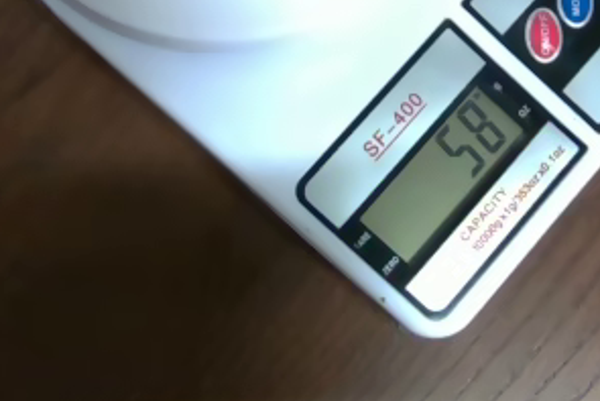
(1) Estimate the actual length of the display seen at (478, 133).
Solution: Approx. 5.2 cm
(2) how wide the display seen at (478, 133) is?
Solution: Approx. 1.9 cm
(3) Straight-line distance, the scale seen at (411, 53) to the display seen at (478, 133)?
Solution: Approx. 2.9 cm
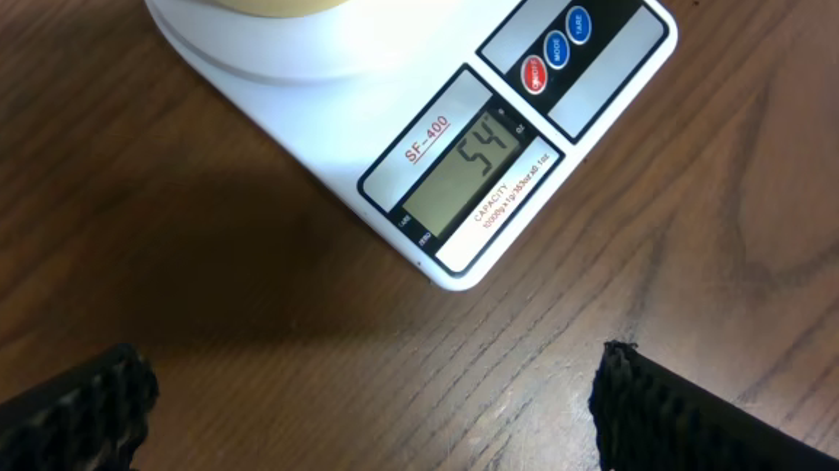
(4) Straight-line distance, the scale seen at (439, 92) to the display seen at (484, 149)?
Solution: Approx. 2.9 cm
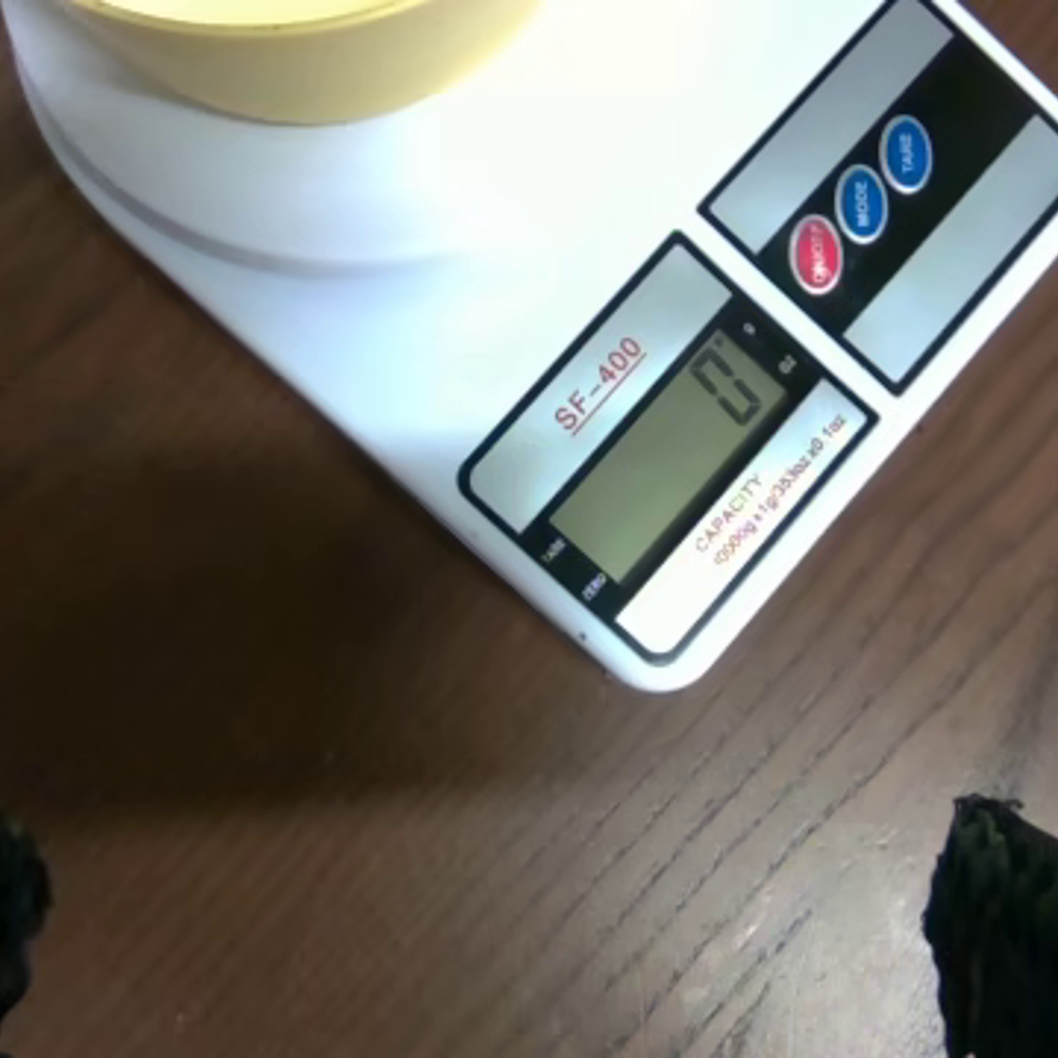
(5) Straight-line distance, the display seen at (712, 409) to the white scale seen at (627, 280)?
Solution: Approx. 3.0 cm
